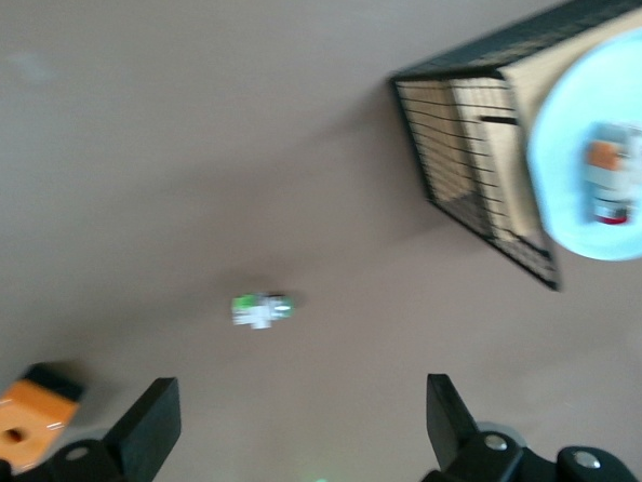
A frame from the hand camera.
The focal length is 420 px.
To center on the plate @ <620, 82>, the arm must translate right.
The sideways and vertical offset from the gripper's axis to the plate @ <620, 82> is 23.9 centimeters to the right and 16.2 centimeters up.
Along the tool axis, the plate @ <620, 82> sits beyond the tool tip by 17.9 centimeters.
